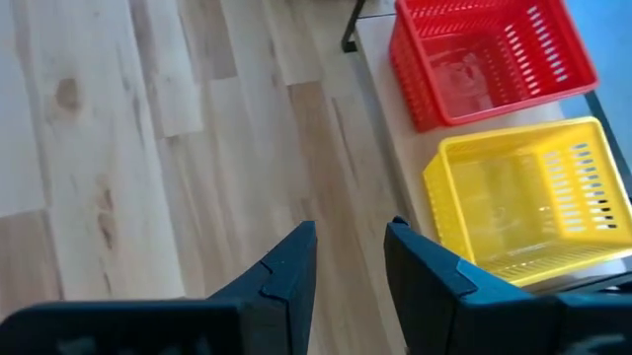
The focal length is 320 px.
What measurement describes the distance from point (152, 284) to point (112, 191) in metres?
0.089

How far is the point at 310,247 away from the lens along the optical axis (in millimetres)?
83

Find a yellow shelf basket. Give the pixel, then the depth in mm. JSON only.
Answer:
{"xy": [529, 197], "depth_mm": 324}

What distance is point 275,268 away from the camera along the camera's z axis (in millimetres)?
70

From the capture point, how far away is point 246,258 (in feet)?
0.968

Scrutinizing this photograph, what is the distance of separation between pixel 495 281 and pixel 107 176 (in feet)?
1.036

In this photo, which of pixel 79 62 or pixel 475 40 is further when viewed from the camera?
pixel 475 40

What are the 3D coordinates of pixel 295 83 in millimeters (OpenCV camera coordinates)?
(-27, -101, 338)

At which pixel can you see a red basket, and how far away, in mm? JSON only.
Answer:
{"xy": [484, 59], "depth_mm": 351}

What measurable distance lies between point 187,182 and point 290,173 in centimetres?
9.7

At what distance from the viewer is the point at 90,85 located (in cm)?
29.6

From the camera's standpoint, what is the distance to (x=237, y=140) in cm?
31.4

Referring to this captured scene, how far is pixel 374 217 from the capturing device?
32.7cm

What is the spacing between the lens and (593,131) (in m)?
0.276

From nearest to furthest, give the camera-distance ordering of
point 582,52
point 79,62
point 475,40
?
point 582,52
point 79,62
point 475,40

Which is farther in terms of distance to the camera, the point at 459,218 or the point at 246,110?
the point at 246,110

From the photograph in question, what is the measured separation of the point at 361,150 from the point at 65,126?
277 mm

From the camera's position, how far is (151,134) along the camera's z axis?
0.299m

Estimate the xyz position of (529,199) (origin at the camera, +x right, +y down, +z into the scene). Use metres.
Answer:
(0.211, 0.021, 0.324)
